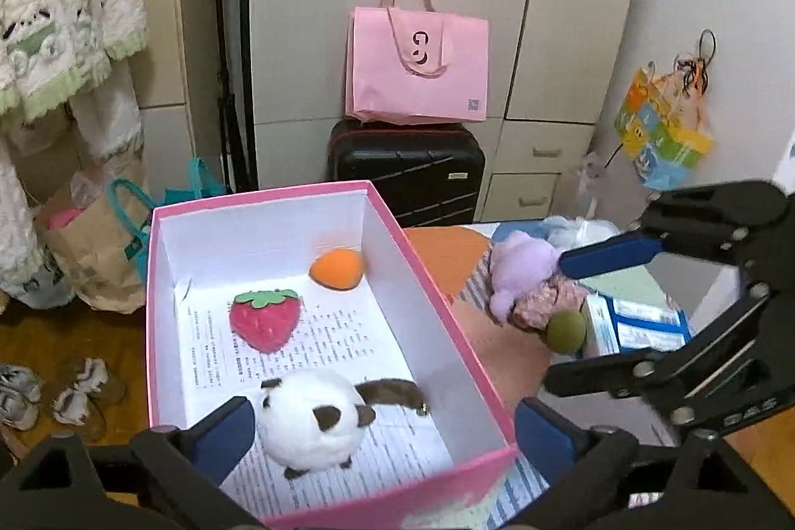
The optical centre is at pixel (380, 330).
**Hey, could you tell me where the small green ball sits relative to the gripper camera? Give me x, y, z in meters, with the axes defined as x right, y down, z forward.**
(0.179, 0.035, 0.419)

